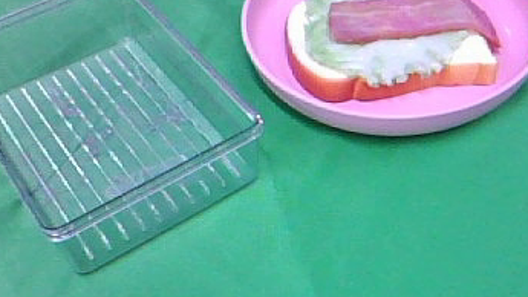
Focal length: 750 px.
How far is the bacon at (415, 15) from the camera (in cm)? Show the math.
Real size ≈ 11.0 cm
Edge pixels: (330, 12), (489, 19)
Size in pixels = √((489 − 330)² + (19 − 12)²) = 159 px
Distance = focal length × real size ÷ size in pixels = 750 × 11.0 ÷ 159 = 51.9 cm
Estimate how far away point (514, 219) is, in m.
0.445
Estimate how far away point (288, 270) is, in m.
0.427
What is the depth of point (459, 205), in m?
0.453
